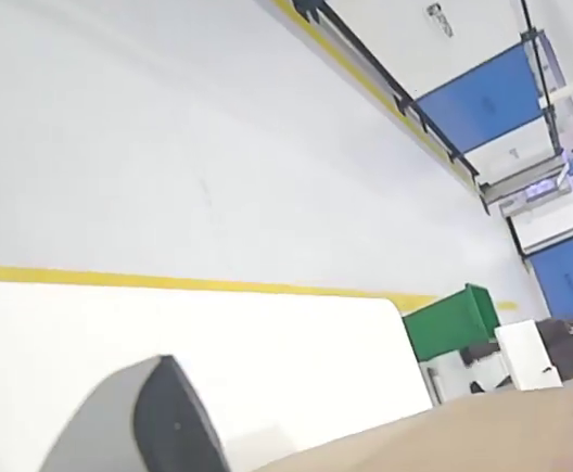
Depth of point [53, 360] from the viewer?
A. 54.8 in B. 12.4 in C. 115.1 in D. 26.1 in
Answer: B
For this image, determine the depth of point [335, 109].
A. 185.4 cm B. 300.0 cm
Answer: B
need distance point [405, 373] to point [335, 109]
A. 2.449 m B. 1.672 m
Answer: A
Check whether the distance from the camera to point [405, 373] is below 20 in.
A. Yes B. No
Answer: B
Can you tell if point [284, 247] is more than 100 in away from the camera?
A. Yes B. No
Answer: B
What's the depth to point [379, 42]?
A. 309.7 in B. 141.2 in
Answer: B
